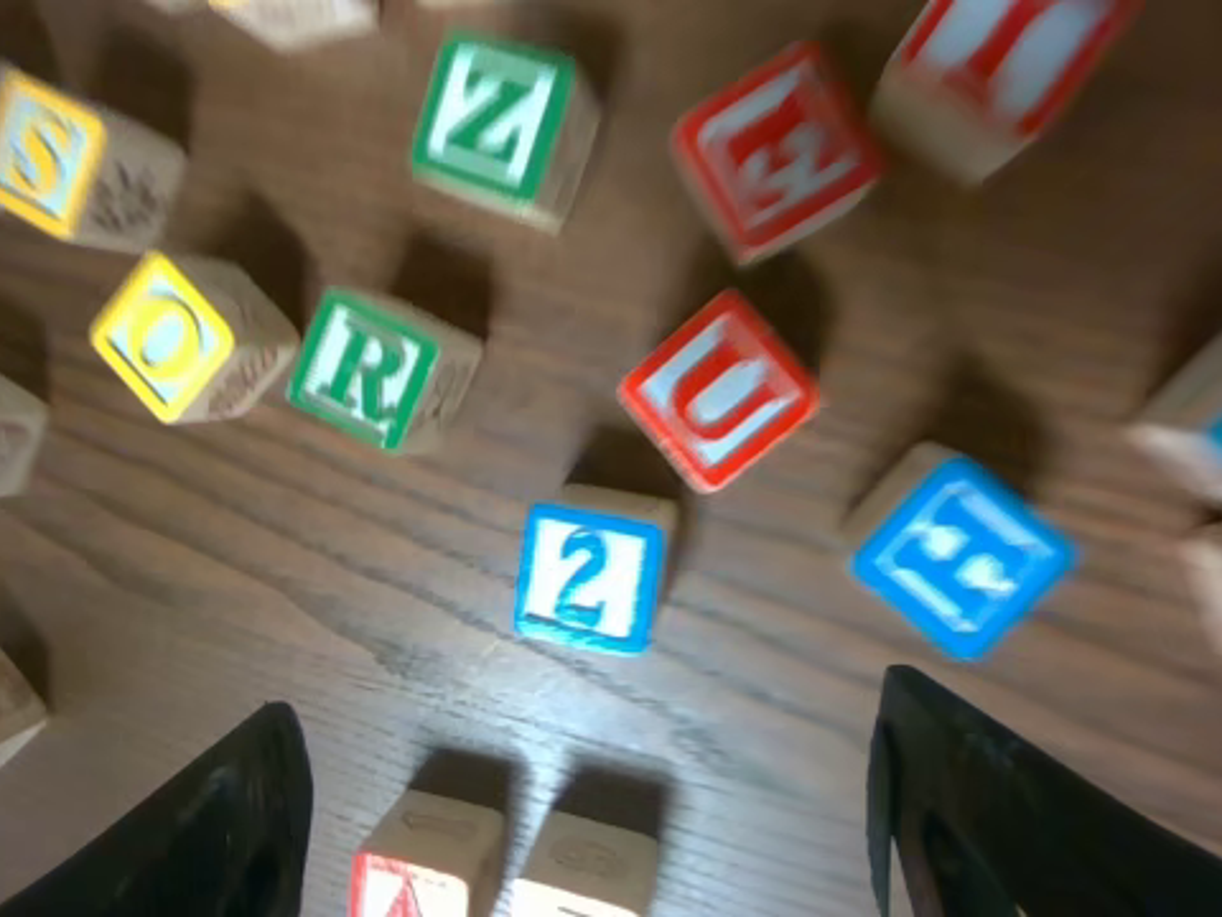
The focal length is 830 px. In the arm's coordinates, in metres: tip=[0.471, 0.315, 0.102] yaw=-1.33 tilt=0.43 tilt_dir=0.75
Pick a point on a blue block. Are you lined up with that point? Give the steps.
Blue block: pixel (594, 551)
Spot straight below the gripper: (651, 601)
Gap right in the picture ≈ -0.012 m
Gap up in the picture ≈ 0.010 m
Picture right, in the arm's axes = (cos(yaw), sin(yaw)) = (cos(-1.33), sin(-1.33)) = (0.238, -0.971)
Picture up, in the arm's axes = (-sin(yaw), cos(yaw)) = (0.971, 0.238)
Move = gap right × picture right + gap up × picture up = -0.012 × (0.238, -0.971) + 0.010 × (0.971, 0.238) = (0.007, 0.014) m
Target = tip + move = (0.471, 0.315) + (0.007, 0.014) = (0.478, 0.329) m
Distance to move = √(0.007² + 0.014²) = 0.016 m
Lined up (within 0.02 m)? 0.016 < 0.02, so yes
